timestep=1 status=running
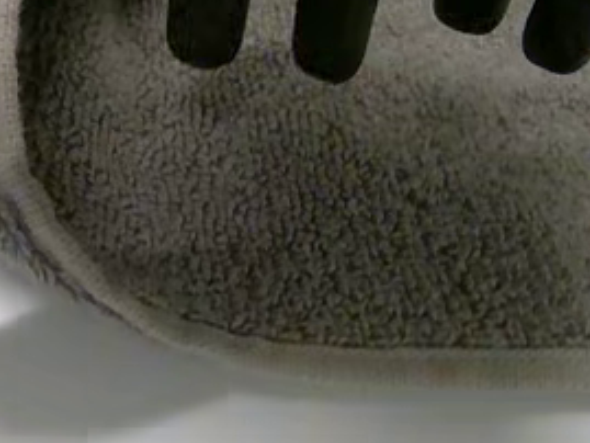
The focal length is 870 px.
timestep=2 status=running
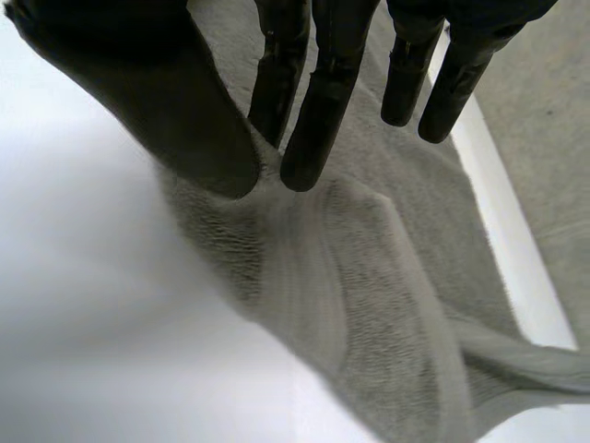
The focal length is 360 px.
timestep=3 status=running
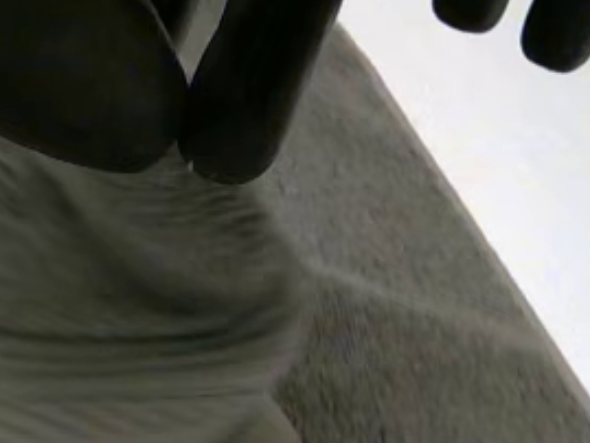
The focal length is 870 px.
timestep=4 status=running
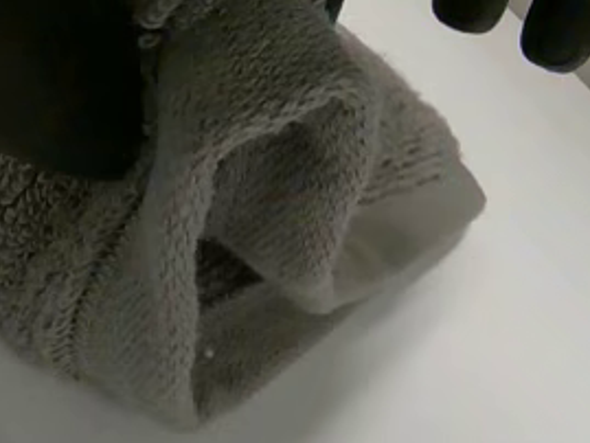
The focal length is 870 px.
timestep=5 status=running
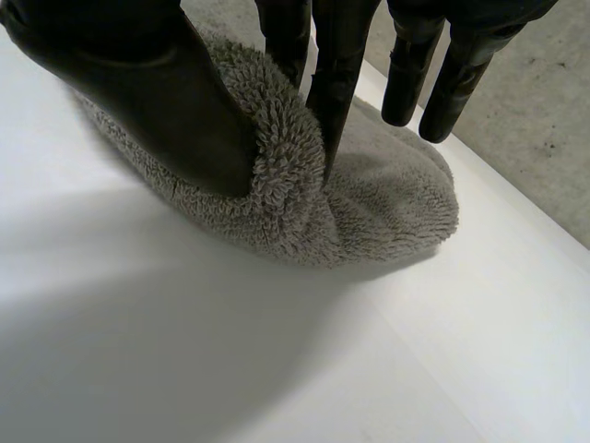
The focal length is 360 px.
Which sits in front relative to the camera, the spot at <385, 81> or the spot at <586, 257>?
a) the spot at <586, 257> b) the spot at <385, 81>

a

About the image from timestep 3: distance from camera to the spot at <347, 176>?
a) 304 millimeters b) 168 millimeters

a

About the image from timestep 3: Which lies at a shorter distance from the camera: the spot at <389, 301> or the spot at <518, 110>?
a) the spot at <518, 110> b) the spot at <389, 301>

b

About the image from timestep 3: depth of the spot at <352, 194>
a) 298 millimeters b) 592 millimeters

a

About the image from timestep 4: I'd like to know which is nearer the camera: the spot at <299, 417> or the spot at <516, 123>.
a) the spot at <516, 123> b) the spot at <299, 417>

b

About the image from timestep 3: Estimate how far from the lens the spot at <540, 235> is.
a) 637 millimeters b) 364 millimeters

b

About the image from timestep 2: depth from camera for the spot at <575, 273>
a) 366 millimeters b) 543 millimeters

b

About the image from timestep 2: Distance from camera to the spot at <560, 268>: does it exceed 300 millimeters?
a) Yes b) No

a

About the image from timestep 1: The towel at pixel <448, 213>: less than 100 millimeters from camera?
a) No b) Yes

a

